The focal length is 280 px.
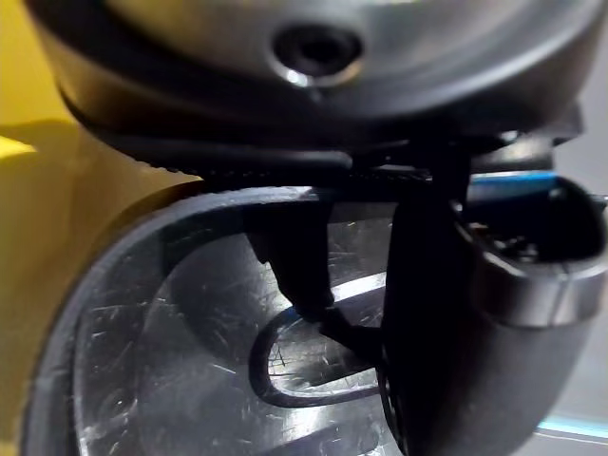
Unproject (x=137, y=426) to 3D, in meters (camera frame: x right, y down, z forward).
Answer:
(-0.057, 0.058, 0.089)

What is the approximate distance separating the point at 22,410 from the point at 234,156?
0.075 meters

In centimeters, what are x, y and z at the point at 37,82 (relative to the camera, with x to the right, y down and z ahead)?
(-8.9, -5.1, 8.8)

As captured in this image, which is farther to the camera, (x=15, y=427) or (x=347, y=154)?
(x=15, y=427)

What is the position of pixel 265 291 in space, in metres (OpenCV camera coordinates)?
(-0.018, 0.017, 0.100)

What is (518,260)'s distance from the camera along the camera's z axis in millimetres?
43

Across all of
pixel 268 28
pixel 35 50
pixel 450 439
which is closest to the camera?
pixel 268 28

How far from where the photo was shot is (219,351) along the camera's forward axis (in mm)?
101

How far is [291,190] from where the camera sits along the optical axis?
0.070 m

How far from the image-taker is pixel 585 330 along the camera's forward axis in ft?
0.141

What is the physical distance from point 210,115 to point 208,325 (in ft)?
0.240

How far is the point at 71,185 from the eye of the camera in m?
0.100

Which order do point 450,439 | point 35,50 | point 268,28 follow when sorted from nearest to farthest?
point 268,28 < point 450,439 < point 35,50

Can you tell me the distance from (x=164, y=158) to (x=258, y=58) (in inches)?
1.20

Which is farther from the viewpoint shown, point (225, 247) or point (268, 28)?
point (225, 247)

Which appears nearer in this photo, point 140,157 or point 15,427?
point 140,157

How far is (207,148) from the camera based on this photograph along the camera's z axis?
5.5 centimetres

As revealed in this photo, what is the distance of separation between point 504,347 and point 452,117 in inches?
1.49

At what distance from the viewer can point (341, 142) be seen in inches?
1.99

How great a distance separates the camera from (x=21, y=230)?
96 millimetres

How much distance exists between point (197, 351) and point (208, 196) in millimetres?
60

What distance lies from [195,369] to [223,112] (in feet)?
0.287

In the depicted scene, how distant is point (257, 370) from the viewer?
0.352 feet
